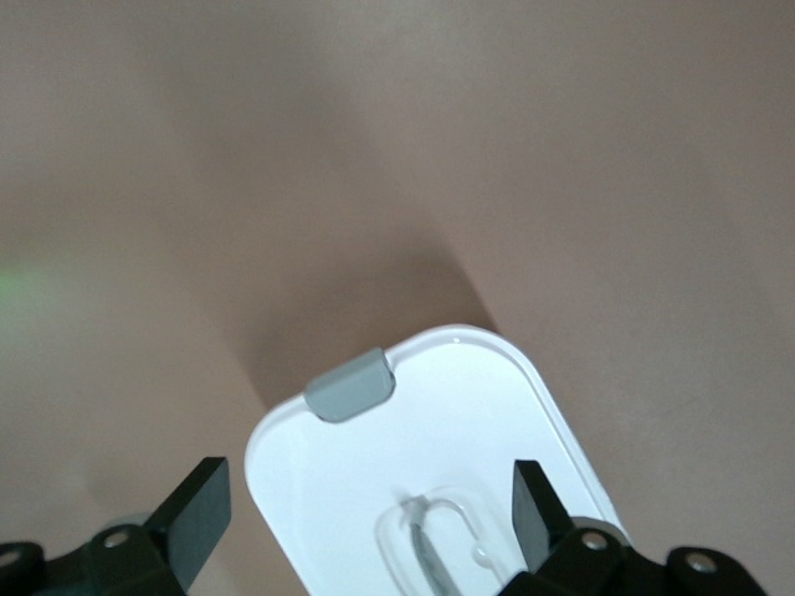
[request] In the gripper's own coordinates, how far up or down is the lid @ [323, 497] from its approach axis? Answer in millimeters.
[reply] Down: 98mm.
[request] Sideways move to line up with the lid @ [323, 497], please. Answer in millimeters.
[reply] Left: 48mm.
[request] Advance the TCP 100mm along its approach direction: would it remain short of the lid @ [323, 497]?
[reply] Yes.
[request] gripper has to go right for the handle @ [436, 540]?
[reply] Yes.
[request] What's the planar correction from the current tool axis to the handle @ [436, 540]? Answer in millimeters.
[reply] Right: 36mm; down: 130mm.
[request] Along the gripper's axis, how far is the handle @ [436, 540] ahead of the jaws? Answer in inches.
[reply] ~7.1in.
